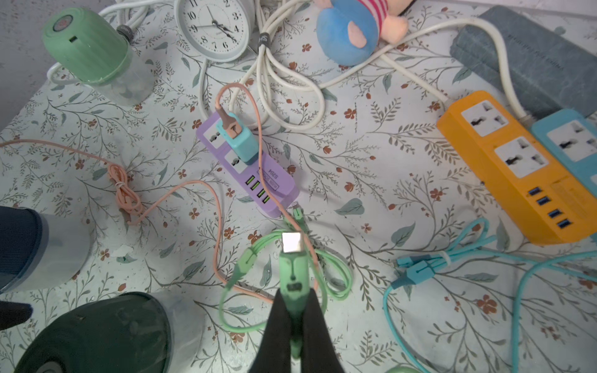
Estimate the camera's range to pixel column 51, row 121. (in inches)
Around 15.4 in.

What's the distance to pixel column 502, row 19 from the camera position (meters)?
Maybe 0.263 m.

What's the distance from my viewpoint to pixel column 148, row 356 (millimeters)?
Pixel column 148, row 356 sits about 163 mm away.

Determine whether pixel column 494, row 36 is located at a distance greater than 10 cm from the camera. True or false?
true

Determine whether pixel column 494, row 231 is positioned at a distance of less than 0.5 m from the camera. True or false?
true

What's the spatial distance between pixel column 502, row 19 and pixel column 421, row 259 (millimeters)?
About 302 mm apart.

